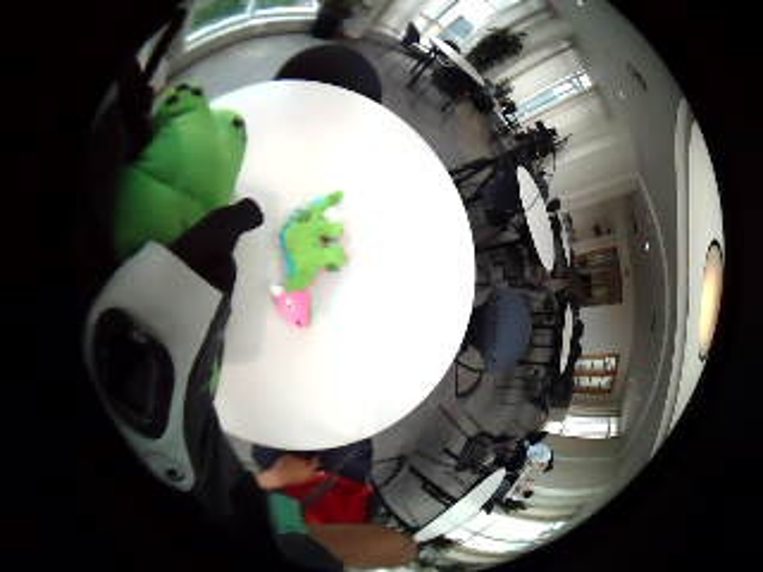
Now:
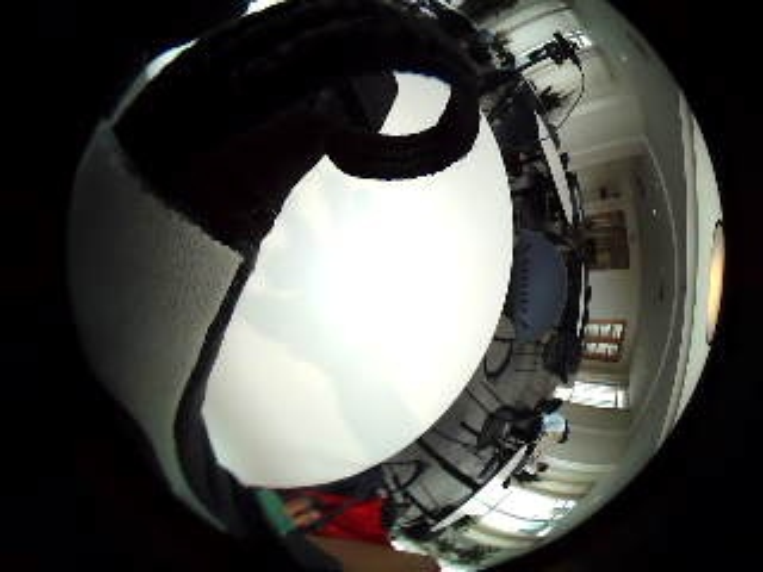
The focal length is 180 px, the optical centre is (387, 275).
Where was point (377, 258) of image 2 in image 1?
[380, 316]
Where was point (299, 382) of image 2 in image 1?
[337, 373]
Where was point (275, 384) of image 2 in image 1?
[326, 373]
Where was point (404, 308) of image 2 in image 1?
[391, 341]
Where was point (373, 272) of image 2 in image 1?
[377, 323]
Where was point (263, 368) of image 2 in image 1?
[322, 364]
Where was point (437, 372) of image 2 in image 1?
[408, 380]
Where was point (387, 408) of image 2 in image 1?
[377, 395]
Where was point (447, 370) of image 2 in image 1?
[414, 380]
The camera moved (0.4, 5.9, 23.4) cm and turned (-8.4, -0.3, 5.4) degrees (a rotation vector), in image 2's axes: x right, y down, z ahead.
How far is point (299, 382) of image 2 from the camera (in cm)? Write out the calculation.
Match in image 1: (337, 373)
Lens distortion: too large to triangulate
Depth ≈ 16.5 cm
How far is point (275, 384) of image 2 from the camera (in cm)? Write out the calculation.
Match in image 1: (326, 373)
Lens distortion: too large to triangulate
Depth ≈ 15.1 cm
